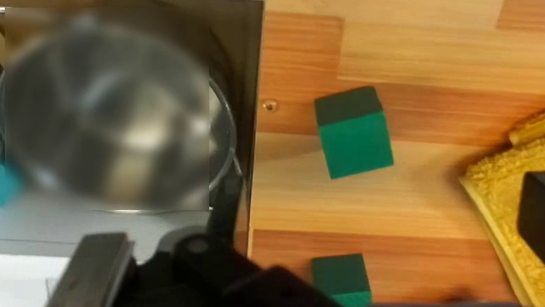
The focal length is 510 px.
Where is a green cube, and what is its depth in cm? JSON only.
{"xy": [352, 125], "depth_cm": 22.1}
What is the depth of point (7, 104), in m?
0.27
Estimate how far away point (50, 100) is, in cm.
28.0
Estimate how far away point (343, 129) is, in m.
0.22
